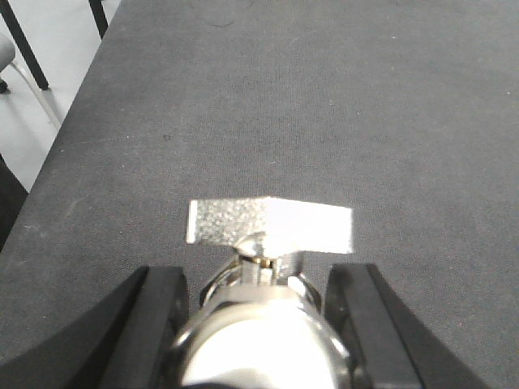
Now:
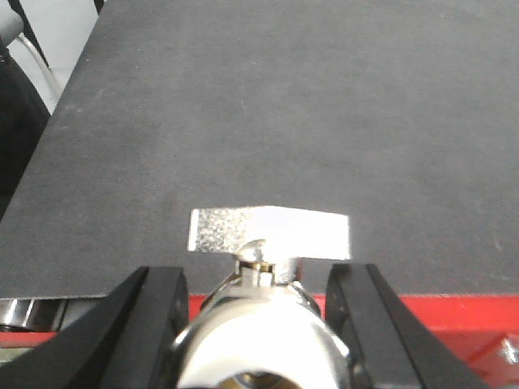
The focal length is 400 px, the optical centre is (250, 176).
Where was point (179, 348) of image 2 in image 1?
on the gripper
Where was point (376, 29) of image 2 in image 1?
[373, 45]
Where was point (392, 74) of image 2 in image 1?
[391, 95]
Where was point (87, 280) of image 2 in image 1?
hidden
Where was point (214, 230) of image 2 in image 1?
moved
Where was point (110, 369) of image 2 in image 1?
on the gripper
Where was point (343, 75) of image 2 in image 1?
[339, 96]
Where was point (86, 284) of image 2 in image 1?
hidden
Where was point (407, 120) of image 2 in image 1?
[409, 146]
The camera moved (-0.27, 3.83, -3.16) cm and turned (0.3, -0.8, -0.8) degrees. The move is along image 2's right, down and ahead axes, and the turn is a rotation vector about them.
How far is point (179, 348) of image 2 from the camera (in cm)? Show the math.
In image 1: it moves with the camera, so can't triangulate
Estimated depth ≈ 9.1 cm
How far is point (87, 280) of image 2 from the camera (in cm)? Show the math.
In image 1: hidden, so can't triangulate
Estimated depth ≈ 36.3 cm
